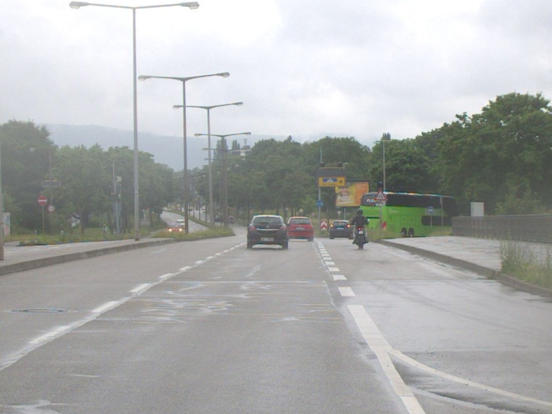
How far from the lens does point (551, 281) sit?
3259 centimetres

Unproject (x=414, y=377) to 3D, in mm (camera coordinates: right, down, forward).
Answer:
(1221, 1492, 15690)

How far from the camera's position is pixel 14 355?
17.3 meters

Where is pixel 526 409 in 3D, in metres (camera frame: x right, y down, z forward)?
(1.87, 1.50, 13.29)

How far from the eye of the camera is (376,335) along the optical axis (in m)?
20.8

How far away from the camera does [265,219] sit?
239ft

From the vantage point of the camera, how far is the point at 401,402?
13.6 metres

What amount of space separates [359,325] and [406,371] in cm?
660

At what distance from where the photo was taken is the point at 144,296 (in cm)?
2804

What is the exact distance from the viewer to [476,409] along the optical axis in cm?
1317

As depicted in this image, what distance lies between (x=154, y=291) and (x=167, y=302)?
302cm

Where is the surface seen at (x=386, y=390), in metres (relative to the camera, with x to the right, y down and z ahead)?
(0.90, 1.48, 14.49)

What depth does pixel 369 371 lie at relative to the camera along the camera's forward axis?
16.1 meters

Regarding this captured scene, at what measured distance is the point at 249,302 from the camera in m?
27.1

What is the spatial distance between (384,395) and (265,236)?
190 ft
